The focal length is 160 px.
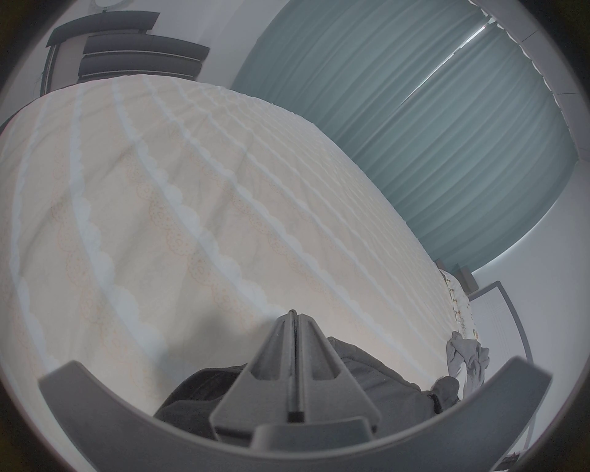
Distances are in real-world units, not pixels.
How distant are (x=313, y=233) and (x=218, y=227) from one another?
124 millimetres

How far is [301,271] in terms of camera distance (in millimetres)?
168

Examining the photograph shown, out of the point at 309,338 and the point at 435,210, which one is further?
the point at 435,210

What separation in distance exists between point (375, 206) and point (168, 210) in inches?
24.82

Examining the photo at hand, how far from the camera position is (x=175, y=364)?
6.5 cm

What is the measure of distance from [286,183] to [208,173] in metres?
0.12

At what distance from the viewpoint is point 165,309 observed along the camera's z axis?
0.08m

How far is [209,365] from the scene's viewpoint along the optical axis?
0.251ft

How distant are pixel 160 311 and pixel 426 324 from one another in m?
0.50

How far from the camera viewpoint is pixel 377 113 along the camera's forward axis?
0.98 meters

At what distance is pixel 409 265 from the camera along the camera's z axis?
442 mm

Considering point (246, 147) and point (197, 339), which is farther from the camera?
point (246, 147)

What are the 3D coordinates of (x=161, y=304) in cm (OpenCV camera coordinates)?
(-8.5, 4.4, 7.9)

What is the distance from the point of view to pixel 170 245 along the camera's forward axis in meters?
0.10

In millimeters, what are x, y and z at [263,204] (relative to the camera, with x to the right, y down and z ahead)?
(-36, -39, 190)

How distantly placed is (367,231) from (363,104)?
4.269 feet

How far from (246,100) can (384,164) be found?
3.808 ft

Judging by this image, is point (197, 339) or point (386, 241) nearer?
point (197, 339)

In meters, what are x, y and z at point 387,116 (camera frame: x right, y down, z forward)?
(0.739, -0.944, 0.958)

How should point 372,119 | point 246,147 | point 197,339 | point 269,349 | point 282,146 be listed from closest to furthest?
1. point 269,349
2. point 197,339
3. point 246,147
4. point 282,146
5. point 372,119

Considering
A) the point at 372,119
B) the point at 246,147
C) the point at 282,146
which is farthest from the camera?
the point at 372,119

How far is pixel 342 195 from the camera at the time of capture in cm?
37.7

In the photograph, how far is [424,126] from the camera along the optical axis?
851 millimetres
